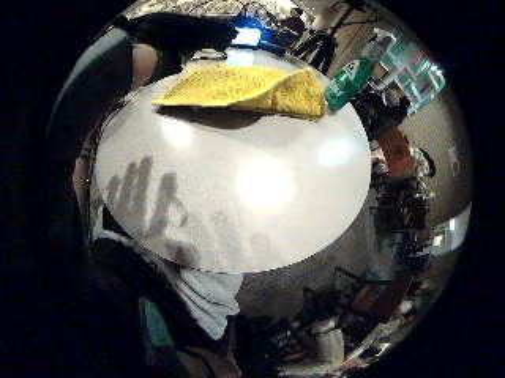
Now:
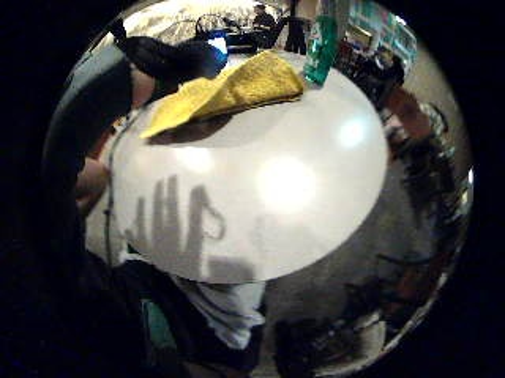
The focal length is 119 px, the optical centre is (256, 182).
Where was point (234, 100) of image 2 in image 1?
[270, 103]
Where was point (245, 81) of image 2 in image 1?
[285, 90]
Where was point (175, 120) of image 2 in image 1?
[204, 100]
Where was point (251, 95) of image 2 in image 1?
[284, 103]
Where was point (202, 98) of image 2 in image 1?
[239, 88]
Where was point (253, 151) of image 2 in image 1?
[276, 158]
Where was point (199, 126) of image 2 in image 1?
[226, 115]
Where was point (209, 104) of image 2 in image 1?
[252, 100]
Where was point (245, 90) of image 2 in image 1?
[281, 98]
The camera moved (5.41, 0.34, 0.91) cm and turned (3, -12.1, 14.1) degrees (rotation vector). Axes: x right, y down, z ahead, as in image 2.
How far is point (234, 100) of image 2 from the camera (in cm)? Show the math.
In image 1: (270, 103)
Lens distortion: too large to triangulate
Depth by eye ≈ 14.2 cm
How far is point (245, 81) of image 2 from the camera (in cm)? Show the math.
In image 1: (285, 90)
Lens distortion: too large to triangulate
Depth by eye ≈ 13.8 cm
